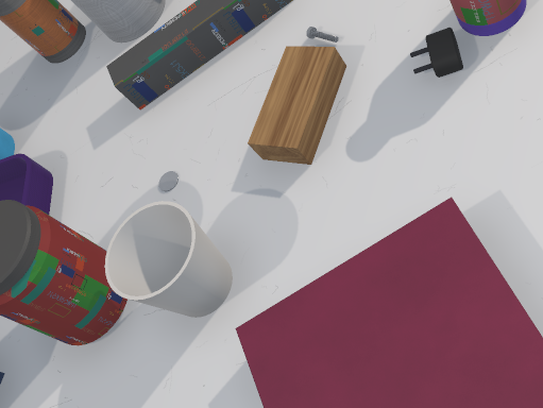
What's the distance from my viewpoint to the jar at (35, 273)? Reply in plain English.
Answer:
Roughly 59.0 centimetres.
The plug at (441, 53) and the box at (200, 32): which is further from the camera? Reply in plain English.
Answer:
The box is the more distant one.
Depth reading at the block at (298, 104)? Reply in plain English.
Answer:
The block at (298, 104) sits about 65.6 centimetres away.
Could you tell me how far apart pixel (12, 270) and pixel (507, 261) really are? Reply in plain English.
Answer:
Straight line: 37.0 centimetres.
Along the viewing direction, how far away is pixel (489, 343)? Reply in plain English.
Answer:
Somewhere near 47.4 centimetres.
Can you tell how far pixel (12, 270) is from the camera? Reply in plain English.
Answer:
Roughly 57.7 centimetres from the viewpoint.
